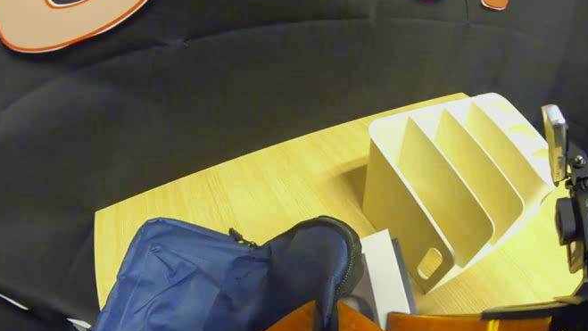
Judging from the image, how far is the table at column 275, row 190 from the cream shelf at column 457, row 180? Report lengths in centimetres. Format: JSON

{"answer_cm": 33.7}

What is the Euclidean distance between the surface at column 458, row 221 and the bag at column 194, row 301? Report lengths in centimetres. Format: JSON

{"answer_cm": 39.1}

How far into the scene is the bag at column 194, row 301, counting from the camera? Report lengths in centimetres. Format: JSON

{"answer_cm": 29.8}

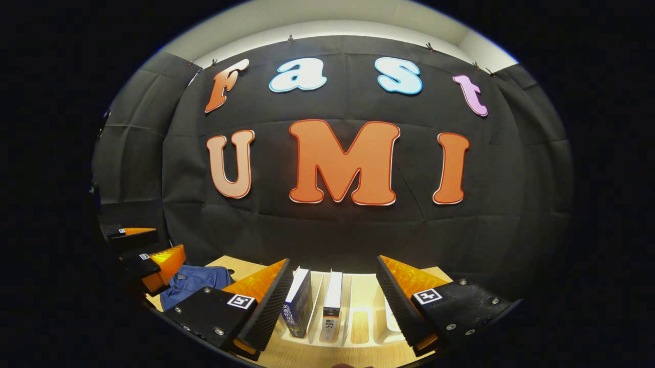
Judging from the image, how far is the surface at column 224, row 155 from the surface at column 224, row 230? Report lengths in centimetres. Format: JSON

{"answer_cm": 37.8}

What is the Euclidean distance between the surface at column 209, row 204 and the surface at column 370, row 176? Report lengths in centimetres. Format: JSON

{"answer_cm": 70.2}

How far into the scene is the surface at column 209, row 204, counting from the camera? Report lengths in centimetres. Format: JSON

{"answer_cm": 60.9}

